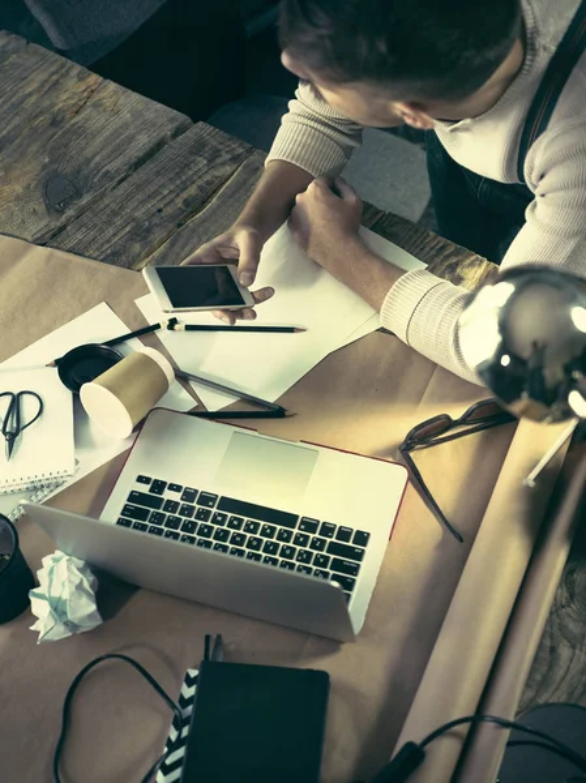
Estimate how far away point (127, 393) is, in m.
0.999
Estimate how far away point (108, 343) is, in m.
1.099
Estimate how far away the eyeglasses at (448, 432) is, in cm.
98.9
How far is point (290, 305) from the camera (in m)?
1.096
